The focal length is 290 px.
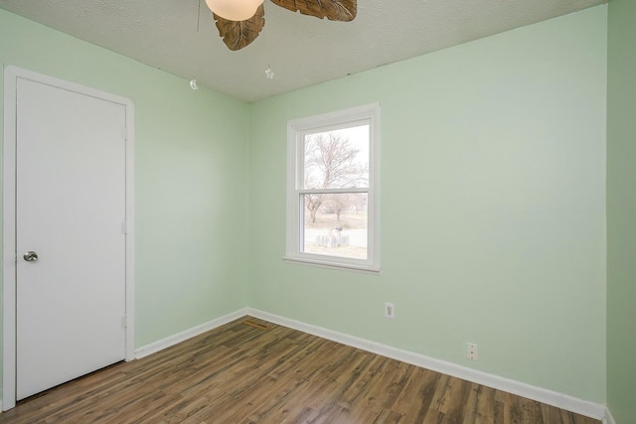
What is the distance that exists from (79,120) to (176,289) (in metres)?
1.66

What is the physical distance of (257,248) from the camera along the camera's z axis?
11.7 feet

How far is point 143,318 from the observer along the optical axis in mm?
2637

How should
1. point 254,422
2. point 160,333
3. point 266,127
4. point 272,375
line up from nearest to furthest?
point 254,422 < point 272,375 < point 160,333 < point 266,127

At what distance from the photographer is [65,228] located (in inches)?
85.1

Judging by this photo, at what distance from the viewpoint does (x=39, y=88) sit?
6.70 ft

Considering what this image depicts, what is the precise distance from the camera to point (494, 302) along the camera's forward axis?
218 cm

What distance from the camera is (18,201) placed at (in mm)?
1955

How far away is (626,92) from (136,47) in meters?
3.30

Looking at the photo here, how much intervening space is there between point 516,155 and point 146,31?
9.28ft

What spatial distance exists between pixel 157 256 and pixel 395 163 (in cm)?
235

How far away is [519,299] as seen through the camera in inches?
82.6

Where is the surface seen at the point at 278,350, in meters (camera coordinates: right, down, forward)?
(-0.37, 1.30, 2.75)

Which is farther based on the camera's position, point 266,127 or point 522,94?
point 266,127

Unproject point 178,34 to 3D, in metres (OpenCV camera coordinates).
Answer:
(-1.04, -1.32, 2.18)

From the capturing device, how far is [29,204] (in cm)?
200

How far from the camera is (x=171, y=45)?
7.61 feet

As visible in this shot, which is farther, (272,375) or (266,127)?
(266,127)

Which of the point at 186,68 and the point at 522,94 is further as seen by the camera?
the point at 186,68

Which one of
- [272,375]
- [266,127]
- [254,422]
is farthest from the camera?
[266,127]

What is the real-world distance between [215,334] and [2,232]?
6.26 feet

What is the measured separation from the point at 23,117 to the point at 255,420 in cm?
252

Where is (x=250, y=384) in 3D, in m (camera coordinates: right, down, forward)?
(-0.51, 1.31, 2.22)
